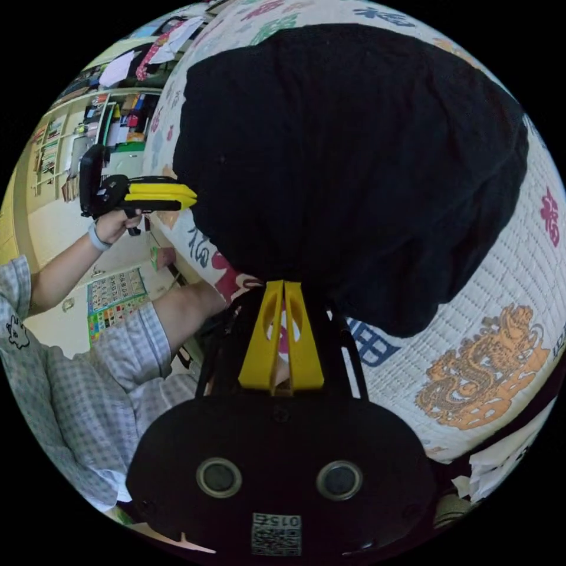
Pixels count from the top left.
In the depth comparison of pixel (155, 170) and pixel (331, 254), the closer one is pixel (331, 254).
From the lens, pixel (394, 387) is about 5.4 in away.
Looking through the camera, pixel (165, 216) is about 13.4 in away.
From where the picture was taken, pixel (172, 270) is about 63.5 in away.
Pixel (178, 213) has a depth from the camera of 11.6 in.
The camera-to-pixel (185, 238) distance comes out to 11.8 in.
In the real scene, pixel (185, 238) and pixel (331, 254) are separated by 12.1 in, point to point.
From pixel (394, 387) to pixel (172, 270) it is 80.4 in.
